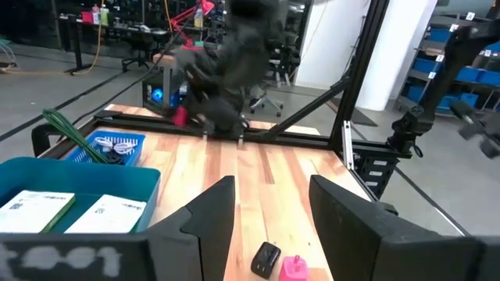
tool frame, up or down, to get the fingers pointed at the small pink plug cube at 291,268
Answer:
down
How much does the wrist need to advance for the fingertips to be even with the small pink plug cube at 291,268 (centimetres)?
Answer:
17.9
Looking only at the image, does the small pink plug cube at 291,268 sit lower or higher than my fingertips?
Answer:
lower
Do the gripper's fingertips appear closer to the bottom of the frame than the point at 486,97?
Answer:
yes
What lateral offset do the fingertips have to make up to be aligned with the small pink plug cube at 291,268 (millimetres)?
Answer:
right 45
